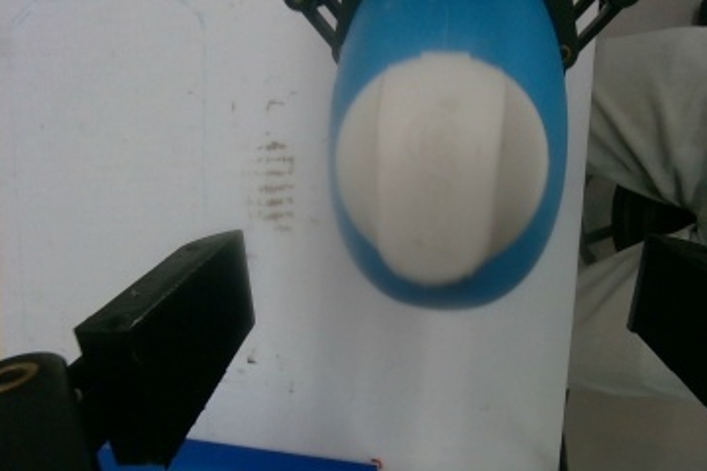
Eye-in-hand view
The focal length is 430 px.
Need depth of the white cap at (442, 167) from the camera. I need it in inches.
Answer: 2.6
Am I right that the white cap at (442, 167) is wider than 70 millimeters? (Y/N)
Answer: N.
